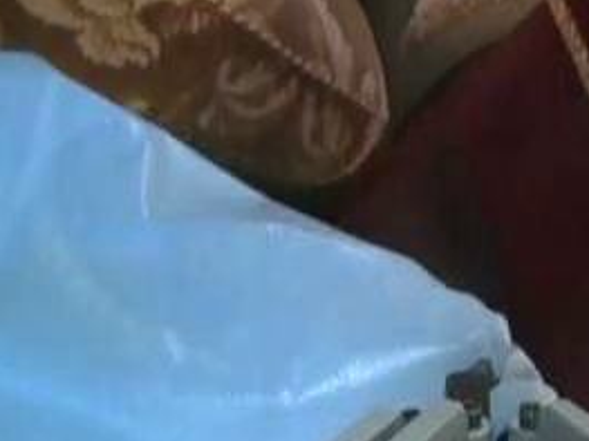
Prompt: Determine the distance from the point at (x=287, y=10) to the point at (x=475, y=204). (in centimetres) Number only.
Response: 48.6

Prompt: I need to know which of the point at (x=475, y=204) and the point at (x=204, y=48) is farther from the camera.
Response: point at (x=204, y=48)

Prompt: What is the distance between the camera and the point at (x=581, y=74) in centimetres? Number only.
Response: 59.1

